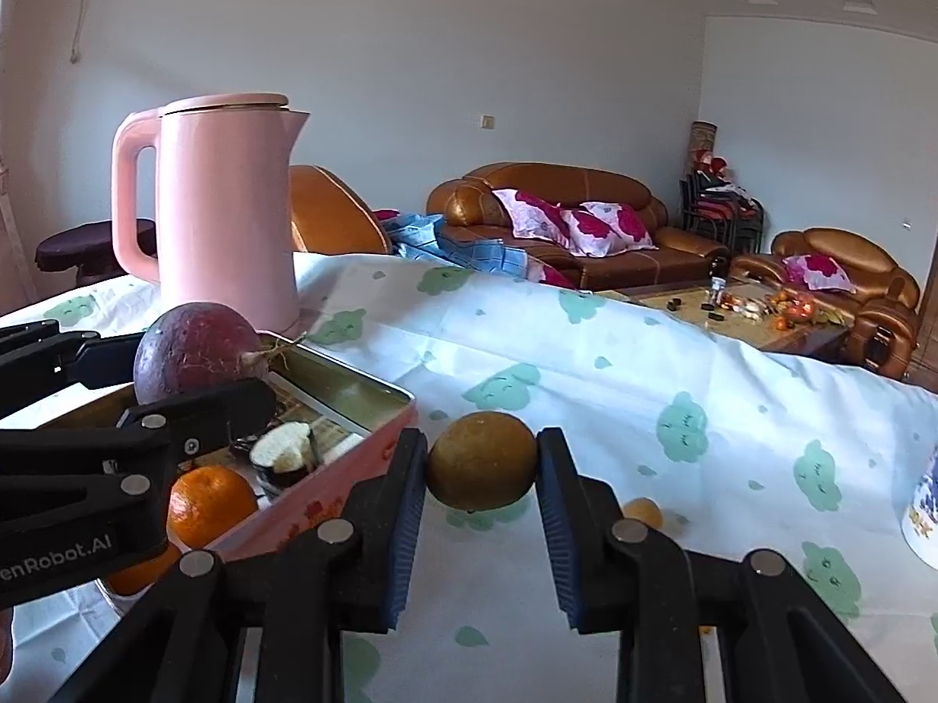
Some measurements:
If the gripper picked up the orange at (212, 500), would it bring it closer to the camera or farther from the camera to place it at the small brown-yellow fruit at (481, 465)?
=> closer
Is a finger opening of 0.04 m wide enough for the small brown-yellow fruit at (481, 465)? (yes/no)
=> Yes
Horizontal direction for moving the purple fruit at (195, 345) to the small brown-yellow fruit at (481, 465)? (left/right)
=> right
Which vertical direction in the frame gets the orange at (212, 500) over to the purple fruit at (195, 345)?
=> up
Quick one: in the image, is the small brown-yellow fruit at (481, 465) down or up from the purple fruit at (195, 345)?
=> down
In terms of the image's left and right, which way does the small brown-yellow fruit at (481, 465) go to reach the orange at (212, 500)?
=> left
